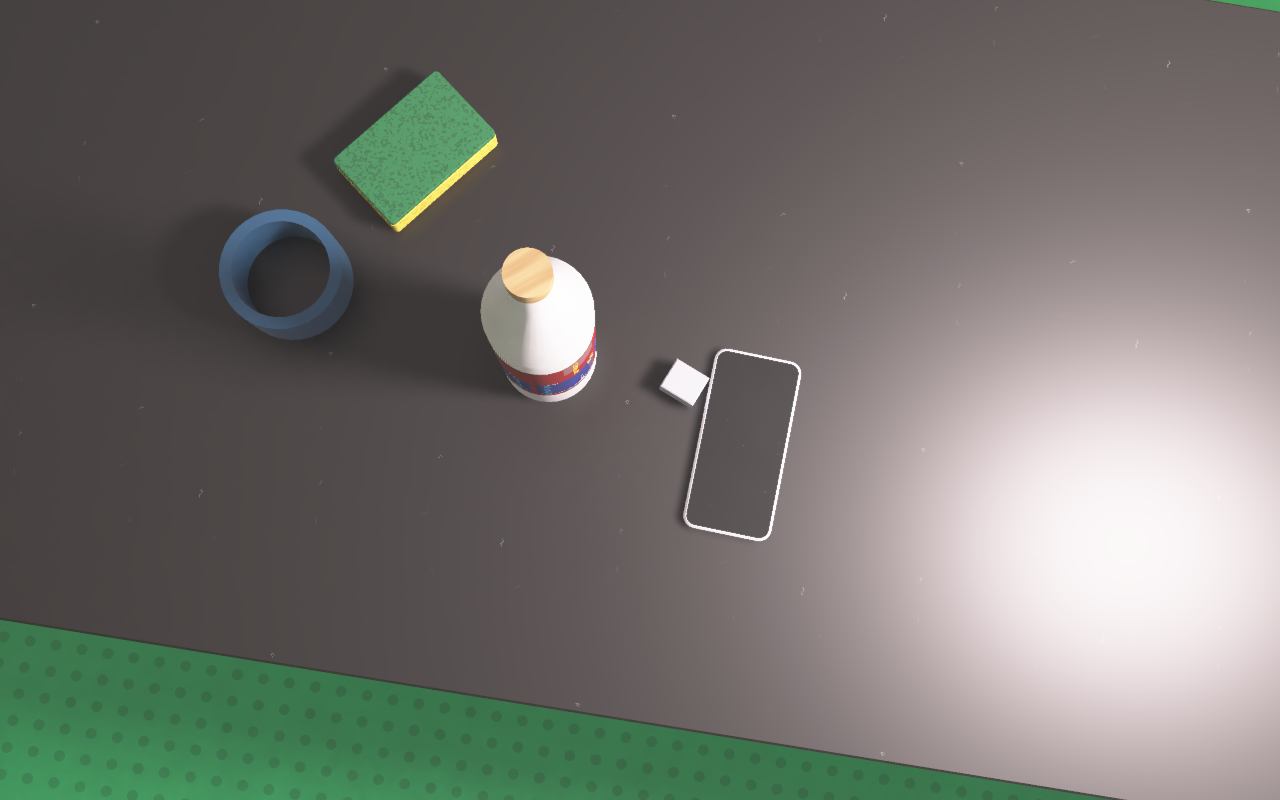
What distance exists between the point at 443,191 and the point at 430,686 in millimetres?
396

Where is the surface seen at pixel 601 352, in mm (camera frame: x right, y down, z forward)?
(-31, -38, 1083)

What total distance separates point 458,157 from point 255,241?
0.174 metres

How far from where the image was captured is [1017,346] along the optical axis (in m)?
1.092

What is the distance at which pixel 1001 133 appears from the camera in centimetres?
111.5

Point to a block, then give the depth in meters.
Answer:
(684, 383), 1.060 meters

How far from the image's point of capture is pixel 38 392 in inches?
42.04

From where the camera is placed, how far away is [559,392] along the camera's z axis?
3.380 feet

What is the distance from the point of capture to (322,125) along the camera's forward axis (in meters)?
1.101

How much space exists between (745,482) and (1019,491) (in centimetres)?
22.2

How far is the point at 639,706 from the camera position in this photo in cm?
104.8

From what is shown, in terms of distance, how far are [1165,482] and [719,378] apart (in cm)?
37.0

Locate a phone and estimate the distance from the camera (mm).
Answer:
(742, 445), 1068 mm

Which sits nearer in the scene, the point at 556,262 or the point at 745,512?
the point at 556,262

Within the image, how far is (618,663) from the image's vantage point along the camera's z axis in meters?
1.052

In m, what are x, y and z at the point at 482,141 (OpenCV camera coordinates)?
(-0.126, -0.207, 1.074)

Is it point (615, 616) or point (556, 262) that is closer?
point (556, 262)

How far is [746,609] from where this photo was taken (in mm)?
1060
